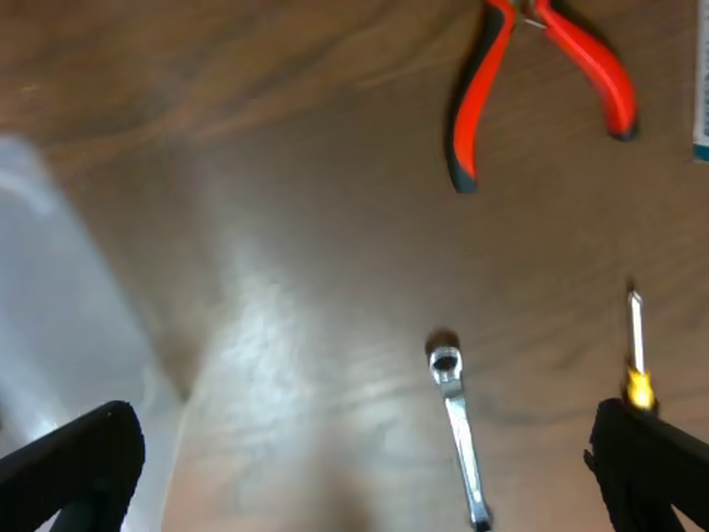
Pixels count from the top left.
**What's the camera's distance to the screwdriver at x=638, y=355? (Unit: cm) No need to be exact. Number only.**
27

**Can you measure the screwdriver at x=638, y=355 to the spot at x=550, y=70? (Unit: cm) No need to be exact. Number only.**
17

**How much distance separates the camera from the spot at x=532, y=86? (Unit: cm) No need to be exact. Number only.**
21

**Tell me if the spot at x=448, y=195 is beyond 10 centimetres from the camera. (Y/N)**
Y

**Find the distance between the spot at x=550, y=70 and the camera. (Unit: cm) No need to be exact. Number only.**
21

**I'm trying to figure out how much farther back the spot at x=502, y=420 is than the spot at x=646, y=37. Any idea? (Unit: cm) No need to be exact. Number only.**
8

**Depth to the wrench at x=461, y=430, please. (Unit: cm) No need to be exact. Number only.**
28

